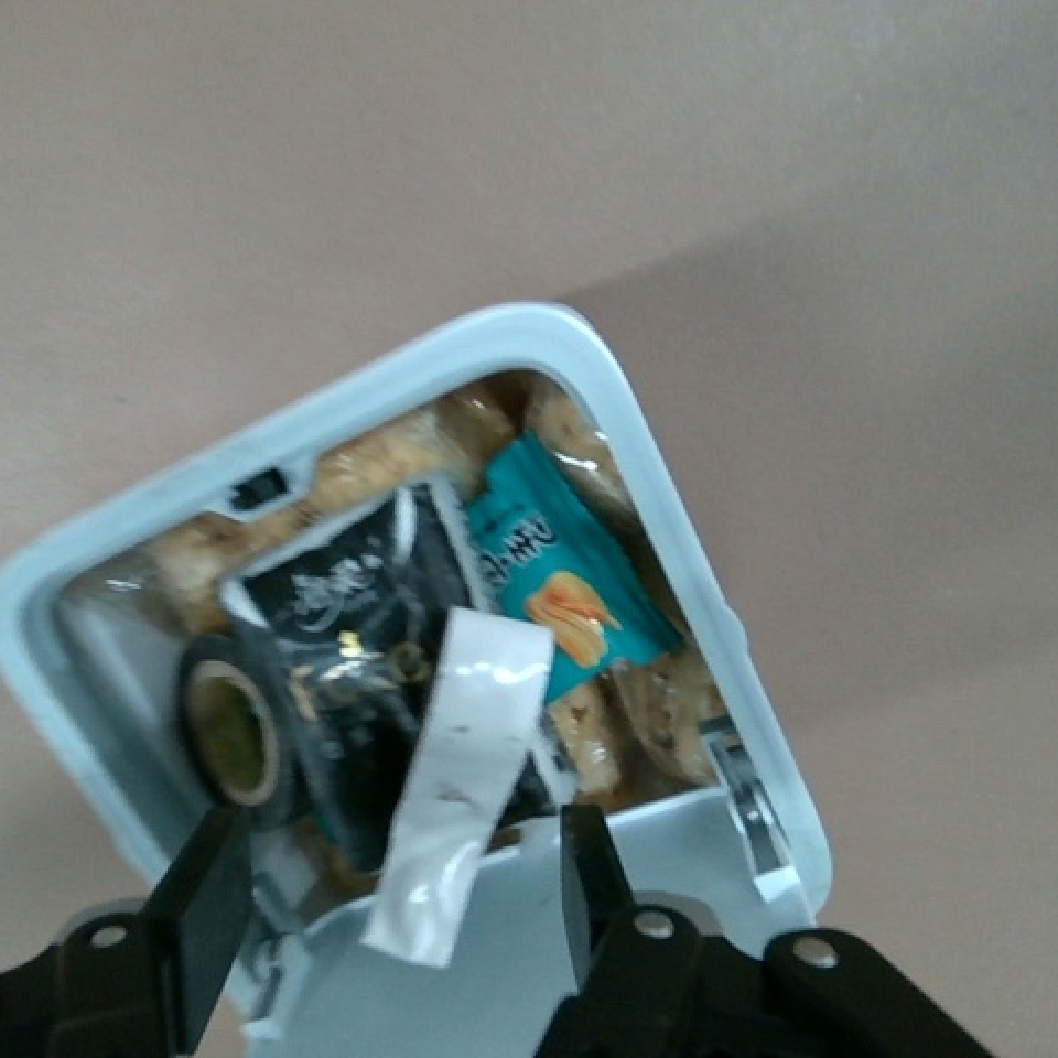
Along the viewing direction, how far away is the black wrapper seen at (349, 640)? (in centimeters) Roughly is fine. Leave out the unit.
19

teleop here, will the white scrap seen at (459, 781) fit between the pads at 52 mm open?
Yes

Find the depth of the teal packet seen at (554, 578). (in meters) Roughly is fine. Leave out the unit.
0.19

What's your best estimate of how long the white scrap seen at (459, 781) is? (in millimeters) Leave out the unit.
80

